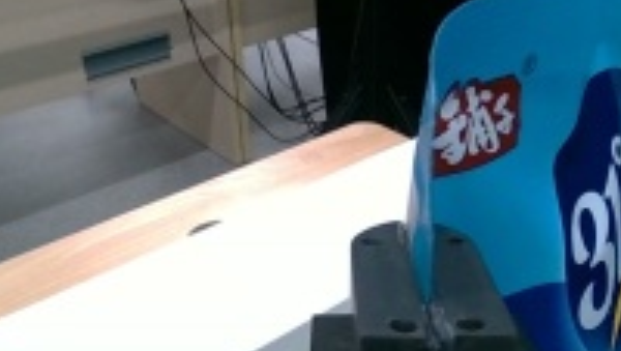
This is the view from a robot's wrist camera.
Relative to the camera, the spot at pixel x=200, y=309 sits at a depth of 451 millimetres.
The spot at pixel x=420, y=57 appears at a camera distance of 1613 millimetres.
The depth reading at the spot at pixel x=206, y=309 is 451 millimetres.
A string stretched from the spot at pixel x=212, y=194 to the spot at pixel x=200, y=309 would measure 178 millimetres.
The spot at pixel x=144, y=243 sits 545 millimetres from the camera.
